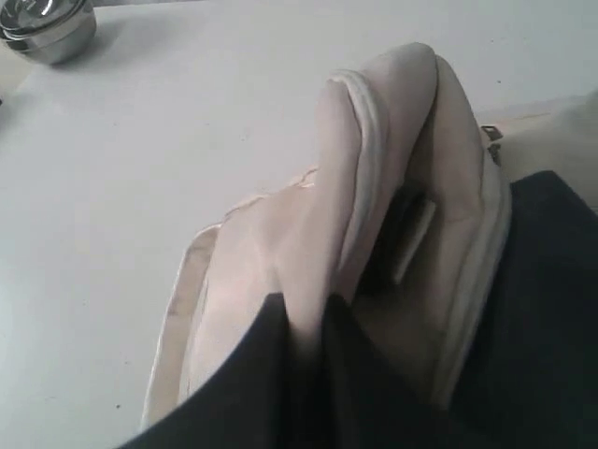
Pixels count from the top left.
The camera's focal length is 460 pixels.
1. Point (450, 431) is how far from the camera in millimeters?
About 62 mm.
2. Point (64, 146) is how far from the camera in millimeters?
About 550 mm.
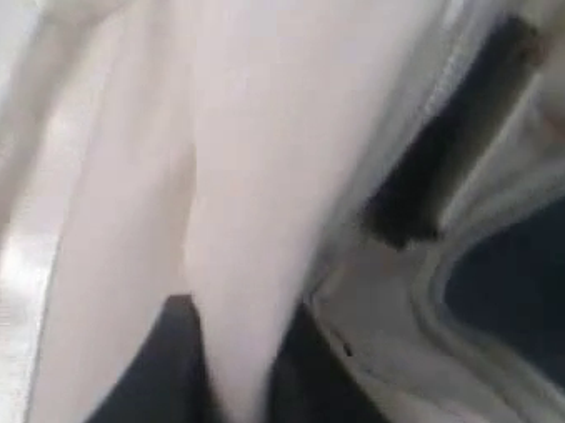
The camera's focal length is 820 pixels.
3. Point (210, 312) is how far from the camera in millimeters?
About 108 mm.
4. Point (320, 392) is how far from the camera in millimeters?
About 90 mm.
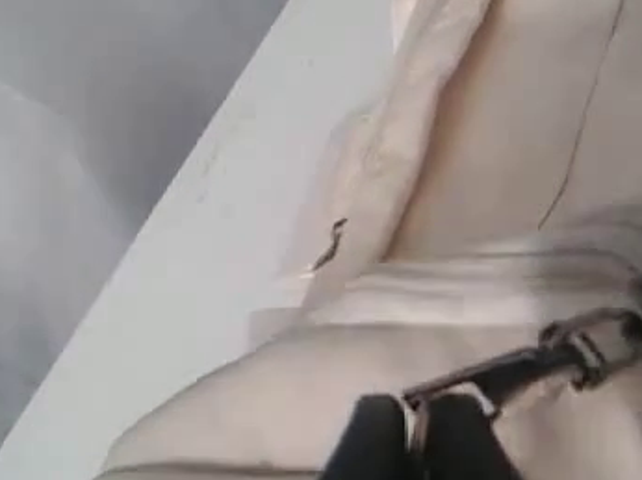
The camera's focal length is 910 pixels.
5. Point (221, 351) is how far from the camera in millimeters?
About 472 mm.
6. Point (498, 54) is how far from the camera in millimeters?
About 376 mm.
